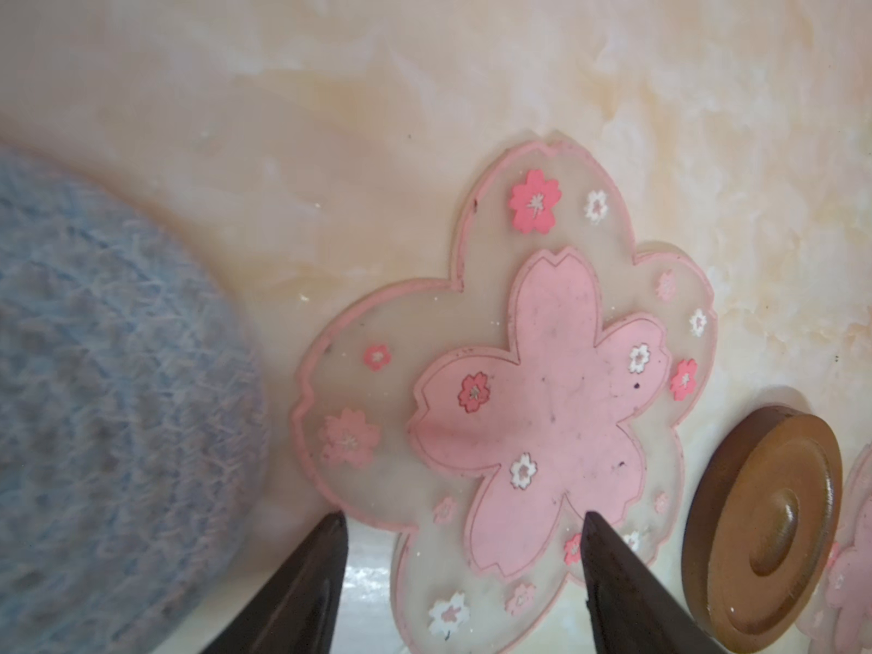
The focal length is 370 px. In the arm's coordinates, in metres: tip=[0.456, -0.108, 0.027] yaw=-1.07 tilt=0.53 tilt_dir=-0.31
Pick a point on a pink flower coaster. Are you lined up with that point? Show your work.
Pink flower coaster: at (490, 410)
Going straight down, the gripper lands at: (439, 499)
Error right in the image ≈ 0.016 m
Error up in the image ≈ 0.023 m
Image right, in the arm's axes = (cos(yaw), sin(yaw)) = (cos(-1.07), sin(-1.07)) = (0.480, -0.877)
Image up, in the arm's axes = (-sin(yaw), cos(yaw)) = (0.877, 0.480)
Move = error right × image right + error up × image up = 0.016 × (0.480, -0.877) + 0.023 × (0.877, 0.480) = (0.028, -0.003) m
New position = tip + move = (0.456, -0.108) + (0.028, -0.003) = (0.484, -0.111) m
Distance to move = √(0.028² + (-0.003)²) = 0.028 m
Lined up (within 0.02 m)? 0.028 ≥ 0.02, so no
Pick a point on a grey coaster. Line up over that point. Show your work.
Grey coaster: at (109, 430)
Going straight down, the gripper lands at: (439, 499)
Error right in the image ≈ -0.071 m
Error up in the image ≈ 0.032 m
Image right, in the arm's axes = (cos(yaw), sin(yaw)) = (cos(-1.07), sin(-1.07)) = (0.480, -0.877)
Image up, in the arm's axes = (-sin(yaw), cos(yaw)) = (0.877, 0.480)
Move = error right × image right + error up × image up = -0.071 × (0.480, -0.877) + 0.032 × (0.877, 0.480) = (-0.006, 0.078) m
New position = tip + move = (0.456, -0.108) + (-0.006, 0.078) = (0.450, -0.030) m
Distance to move = √((-0.006)² + 0.078²) = 0.078 m
Already lined up (within 0.02 m)? 0.078 ≥ 0.02, so no
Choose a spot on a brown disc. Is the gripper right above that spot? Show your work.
Brown disc: at (767, 502)
Going straight down, the gripper lands at: (439, 499)
Error right in the image ≈ 0.158 m
Error up in the image ≈ -0.035 m
Image right, in the arm's axes = (cos(yaw), sin(yaw)) = (cos(-1.07), sin(-1.07)) = (0.480, -0.877)
Image up, in the arm's axes = (-sin(yaw), cos(yaw)) = (0.877, 0.480)
Move = error right × image right + error up × image up = 0.158 × (0.480, -0.877) + (-0.035) × (0.877, 0.480) = (0.045, -0.155) m
New position = tip + move = (0.456, -0.108) + (0.045, -0.155) = (0.501, -0.263) m
Distance to move = √(0.045² + (-0.155)²) = 0.161 m
Lined up (within 0.02 m)? 0.161 ≥ 0.02, so no
